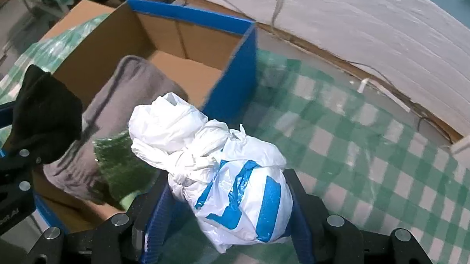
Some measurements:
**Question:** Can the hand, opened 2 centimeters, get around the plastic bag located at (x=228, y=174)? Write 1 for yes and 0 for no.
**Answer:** 0

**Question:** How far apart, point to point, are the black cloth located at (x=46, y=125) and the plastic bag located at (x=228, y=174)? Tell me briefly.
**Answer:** They're about 12.9 centimeters apart.

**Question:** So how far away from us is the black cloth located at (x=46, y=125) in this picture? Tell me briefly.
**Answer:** About 12.9 centimeters.

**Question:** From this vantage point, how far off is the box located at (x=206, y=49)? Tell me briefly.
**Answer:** I'd say 34.3 centimeters.

